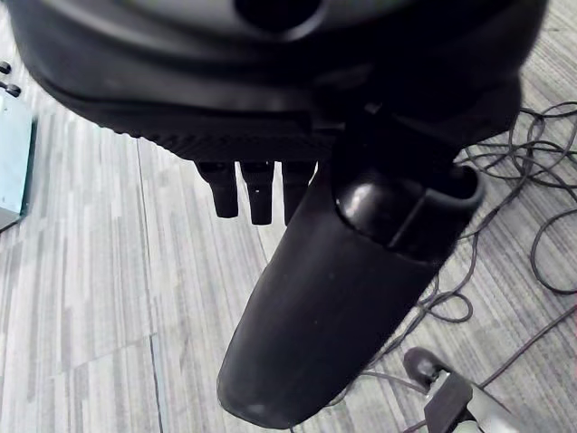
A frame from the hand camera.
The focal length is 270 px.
[request] Tell me if point x=463, y=370 is beyond 1000 millimetres from the camera. Format: JSON
[reply] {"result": false}
[request] How far does the camera sit from point x=235, y=409, in millimetres? Format: JSON
[reply] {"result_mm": 114}
[request] Distance of point x=51, y=184 from the lens, in millimetres? Format: JSON
[reply] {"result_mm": 1069}
